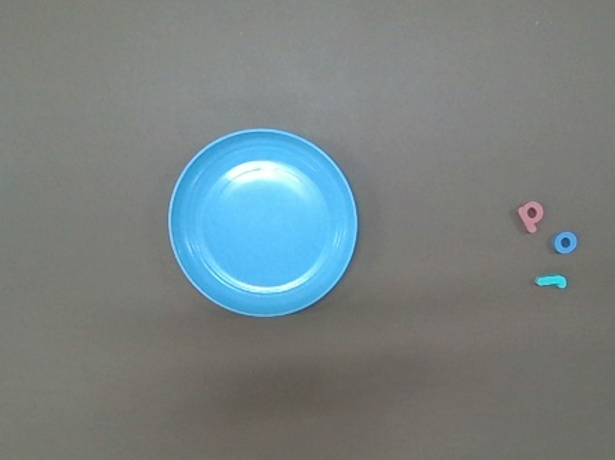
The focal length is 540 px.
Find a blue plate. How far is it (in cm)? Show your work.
Pixel: (262, 210)
Edge pixels: (169, 223), (356, 223)
Size in the image = 356 - 169 = 187 px
Physical size ≈ 19.7 cm
Depth = focal length · physical size / size in the image = 540 · 19.7 / 187 = 56.9 cm
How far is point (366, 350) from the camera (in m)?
0.618
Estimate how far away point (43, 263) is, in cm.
59.1
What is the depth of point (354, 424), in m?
0.633
